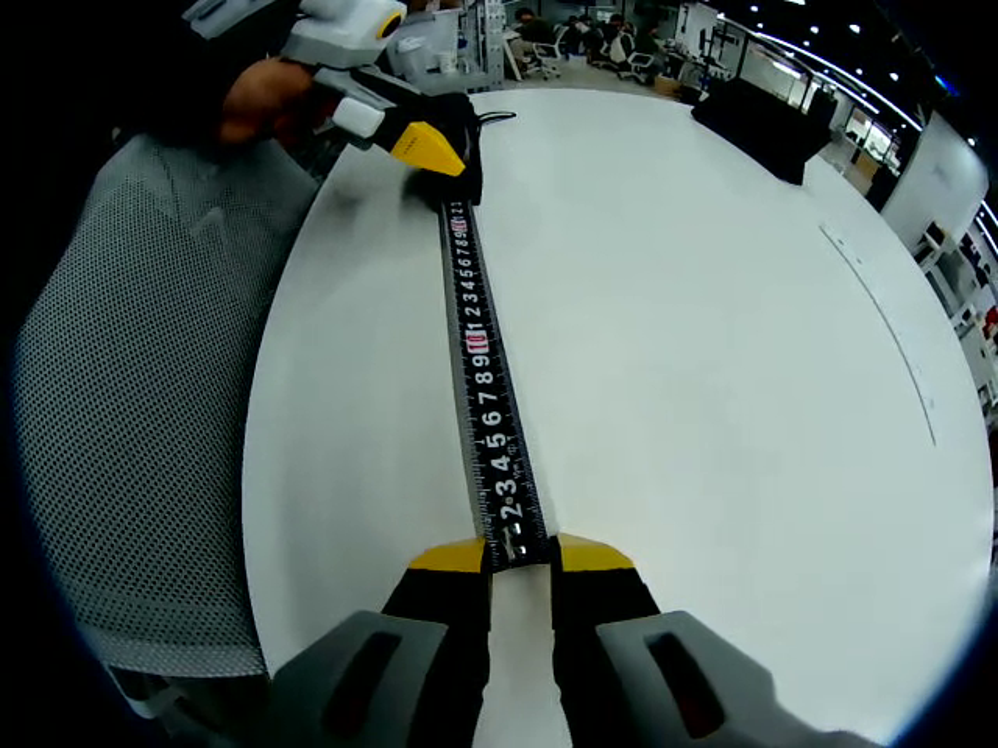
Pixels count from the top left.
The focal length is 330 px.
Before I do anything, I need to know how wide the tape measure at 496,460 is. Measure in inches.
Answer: roughly 1.0 in
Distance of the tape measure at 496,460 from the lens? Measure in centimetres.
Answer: roughly 12.9 cm
